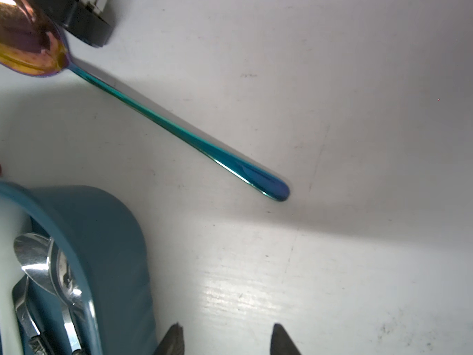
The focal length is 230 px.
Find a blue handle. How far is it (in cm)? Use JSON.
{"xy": [257, 177], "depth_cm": 13.2}
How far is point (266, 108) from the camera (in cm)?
12.7
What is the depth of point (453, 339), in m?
0.130
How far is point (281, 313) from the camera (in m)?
0.146
